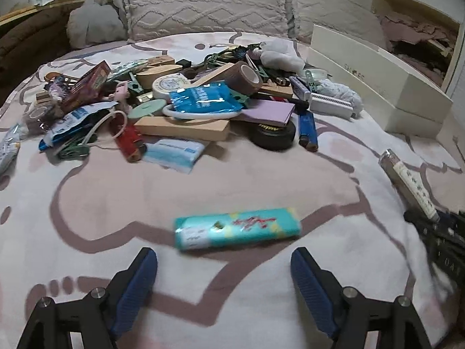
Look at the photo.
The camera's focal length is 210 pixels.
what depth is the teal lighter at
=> Approximately 12.2 centimetres
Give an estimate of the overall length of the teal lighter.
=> Approximately 8.0 centimetres
